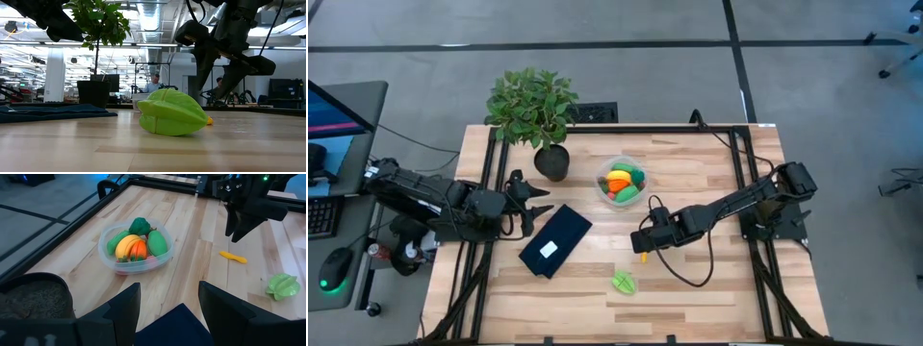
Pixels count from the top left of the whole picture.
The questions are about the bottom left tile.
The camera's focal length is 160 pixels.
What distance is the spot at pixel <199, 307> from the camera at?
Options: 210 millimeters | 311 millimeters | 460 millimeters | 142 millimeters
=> 311 millimeters
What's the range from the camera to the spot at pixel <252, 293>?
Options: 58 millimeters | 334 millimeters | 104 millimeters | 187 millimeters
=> 334 millimeters
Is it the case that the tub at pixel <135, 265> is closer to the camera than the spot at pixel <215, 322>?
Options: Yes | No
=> No
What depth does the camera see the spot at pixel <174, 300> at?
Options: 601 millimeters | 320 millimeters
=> 320 millimeters
